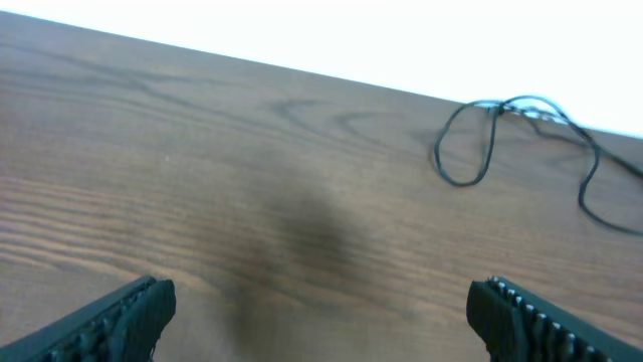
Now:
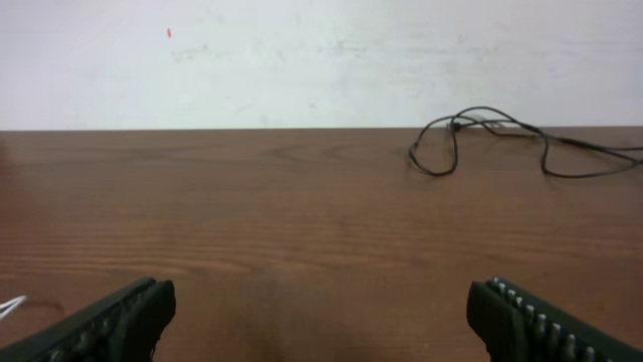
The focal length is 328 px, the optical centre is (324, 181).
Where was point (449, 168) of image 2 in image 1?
[474, 177]
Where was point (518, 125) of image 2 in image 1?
[569, 124]
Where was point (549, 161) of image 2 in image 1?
[589, 190]
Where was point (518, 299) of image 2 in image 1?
on the gripper
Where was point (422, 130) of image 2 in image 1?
[459, 107]
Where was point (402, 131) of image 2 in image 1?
[434, 103]
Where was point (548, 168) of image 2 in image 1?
[585, 201]
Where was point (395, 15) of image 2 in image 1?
out of view
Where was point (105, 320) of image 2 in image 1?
on the gripper
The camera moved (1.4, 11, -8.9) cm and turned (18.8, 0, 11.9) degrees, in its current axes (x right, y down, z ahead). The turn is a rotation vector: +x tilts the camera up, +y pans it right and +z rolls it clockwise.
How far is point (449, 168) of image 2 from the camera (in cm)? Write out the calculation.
Same point in image 1: (474, 177)
Lens distortion: small
With the camera's turn undone = (474, 177) rotated by (-18.8, 0, -11.9) degrees = (487, 254)
Disparity in y = 254 - 168 = 86 px
Pixels from centre = 254 - 181 = 73 px
Depth = (focal length * move down - pixels from centre * move ahead) / disparity = (328 * 11 - 73 * (-8.9)) / 86 = (3608 - (-649.7)) / 86 = 4257.7 / 86 = 49.5 cm
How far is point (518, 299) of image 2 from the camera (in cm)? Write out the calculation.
Same point in image 1: it moves with the camera, so can't triangulate
Estimated depth: about 7.8 cm
